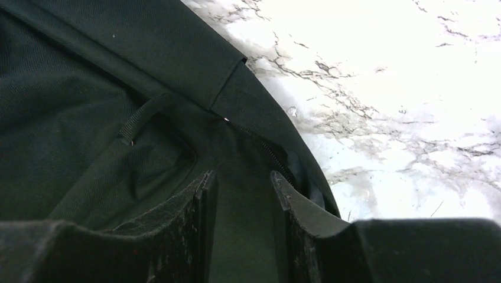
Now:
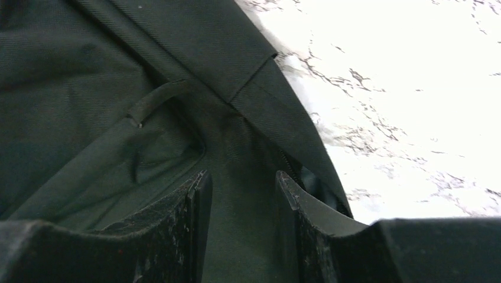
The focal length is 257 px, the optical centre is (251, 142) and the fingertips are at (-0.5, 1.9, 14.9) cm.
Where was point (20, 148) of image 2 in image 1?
[18, 188]
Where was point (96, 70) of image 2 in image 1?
[82, 100]
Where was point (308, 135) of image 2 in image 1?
[287, 129]
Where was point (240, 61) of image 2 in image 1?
[213, 69]
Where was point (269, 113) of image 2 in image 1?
[248, 113]
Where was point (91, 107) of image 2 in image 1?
[83, 135]
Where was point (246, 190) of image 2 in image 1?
[242, 188]
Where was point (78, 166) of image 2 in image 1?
[80, 192]
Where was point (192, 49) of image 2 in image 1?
[167, 66]
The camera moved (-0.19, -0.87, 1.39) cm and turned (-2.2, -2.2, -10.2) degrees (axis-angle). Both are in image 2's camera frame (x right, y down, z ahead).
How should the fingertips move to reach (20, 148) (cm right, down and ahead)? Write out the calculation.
Match in image 1: (18, 188)
Lens distortion: small
With the camera's turn undone = (18, 188) rotated by (2.2, 2.2, 10.2) degrees = (33, 137)
Shift in x = 33 − 20 = 13 px
Pixels from centre = 33 − 251 = -218 px
Depth = (focal length × move right − pixels from centre × move ahead) / shift = (257 × (-0.19) − (-218) × 1.39) / 13 = (-48.83 − (-303.02)) / 13 = 254.19 / 13 = 19.6 cm
Right of the camera ≈ -17.9 cm
Down from the camera ≈ 0.5 cm
From the fingertips = (right, down, depth) − fingertips = (-17.9, 0.5, 19.6) − (-0.5, 1.9, 14.9) = (-17.4, -1.4, 4.7) cm
Would the fingertips close on that exact spot? no
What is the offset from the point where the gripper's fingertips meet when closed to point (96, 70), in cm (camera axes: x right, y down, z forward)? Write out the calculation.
Match in image 1: (82, 100)
Lens distortion: small, but the point shifts too little to triangulate reliably
Depth by eye ≈ 16.6 cm
Right of the camera ≈ -10.2 cm
Down from the camera ≈ -4.7 cm
From the fingertips = (right, down, depth) − fingertips = (-10.2, -4.7, 16.6) − (-0.5, 1.9, 14.9) = (-9.7, -6.6, 1.7) cm
Would the fingertips close on that exact spot? no
